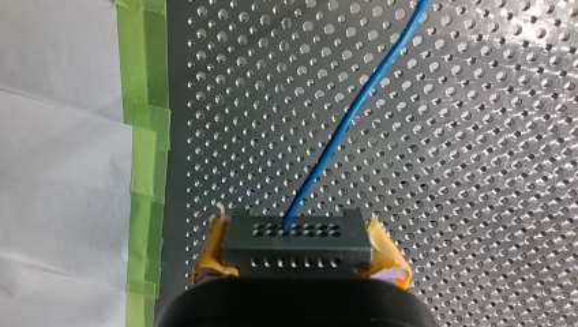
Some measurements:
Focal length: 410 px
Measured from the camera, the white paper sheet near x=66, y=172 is 487 mm away.
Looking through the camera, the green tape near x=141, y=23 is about 398 mm away.
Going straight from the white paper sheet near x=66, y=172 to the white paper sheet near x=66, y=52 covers 143 mm.
